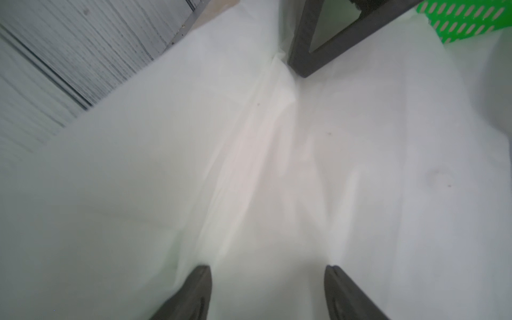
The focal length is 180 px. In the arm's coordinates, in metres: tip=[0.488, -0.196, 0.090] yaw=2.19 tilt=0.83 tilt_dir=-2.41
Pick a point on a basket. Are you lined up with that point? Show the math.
Basket: at (465, 19)
Where the gripper would land if lowered straight down: (263, 270)
Gap right in the image ≈ 0.188 m
Gap up in the image ≈ 0.194 m
Image right, in the arm's axes = (cos(yaw), sin(yaw)) = (cos(2.19), sin(2.19)) = (-0.580, 0.814)
Image up, in the arm's axes = (-sin(yaw), cos(yaw)) = (-0.814, -0.580)
Move = gap right * image right + gap up * image up = 0.188 * (-0.580, 0.814) + 0.194 * (-0.814, -0.580) = (-0.267, 0.041) m
New position = tip + move = (0.488, -0.196) + (-0.267, 0.041) = (0.221, -0.155) m
Length of the move = sqrt((-0.267)^2 + 0.041^2) = 0.270 m
Lined up (within 0.02 m)? 0.270 >= 0.02, so no
